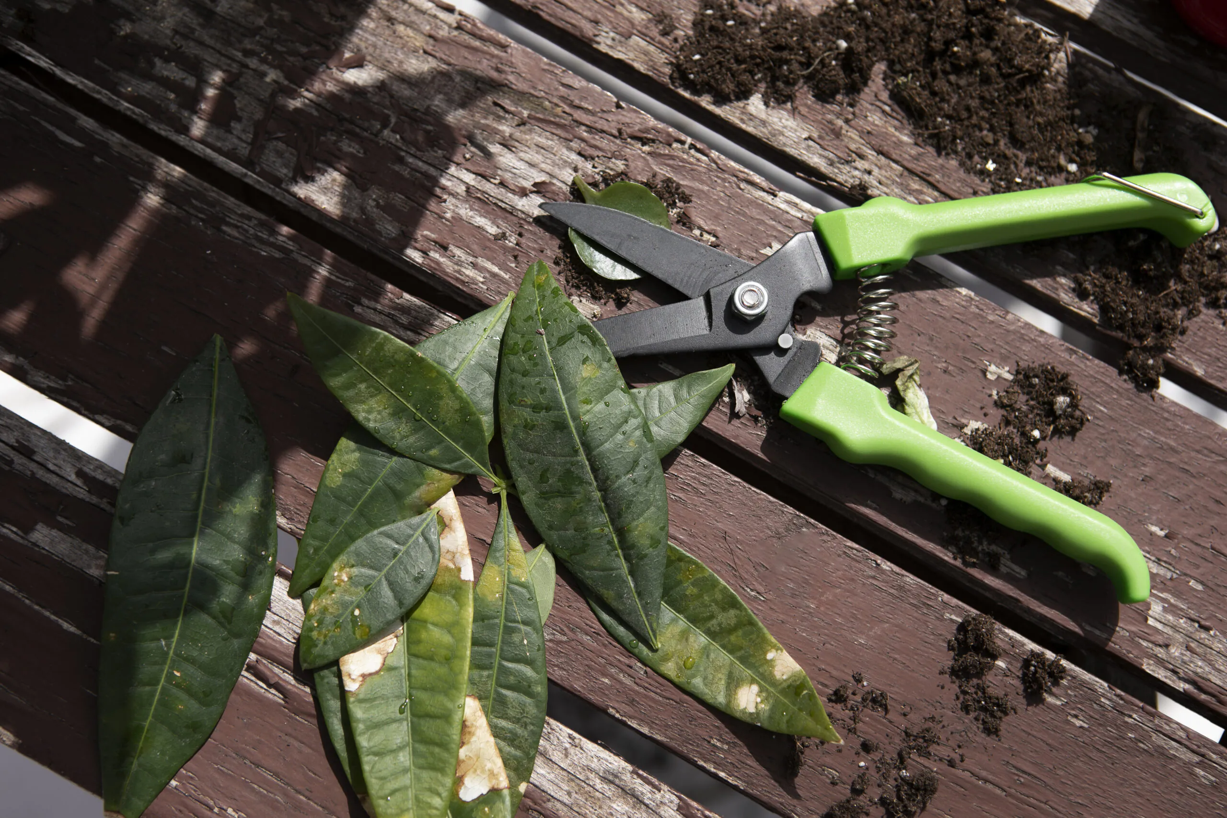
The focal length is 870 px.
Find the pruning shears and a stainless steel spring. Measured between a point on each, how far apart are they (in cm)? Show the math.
Pruning shears: pixel (871, 261), depth ~ 24.8 cm
Stainless steel spring: pixel (870, 325), depth ~ 25.8 cm
Difference in the image plane ~ 1.7 cm
Depth difference = 25.8 - 24.8 = 1.0 cm
Straight-line distance = sqrt(difference in the image plane**2 + depth difference**2) = sqrt(1.7**2 + 1.0**2) = 2.0 cm
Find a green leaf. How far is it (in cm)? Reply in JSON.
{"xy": [583, 453], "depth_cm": 23.5}
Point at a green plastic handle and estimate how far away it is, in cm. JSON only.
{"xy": [1009, 221], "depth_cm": 24.8}
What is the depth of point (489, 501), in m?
0.253
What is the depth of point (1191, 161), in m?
0.272
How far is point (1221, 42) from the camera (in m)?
0.270
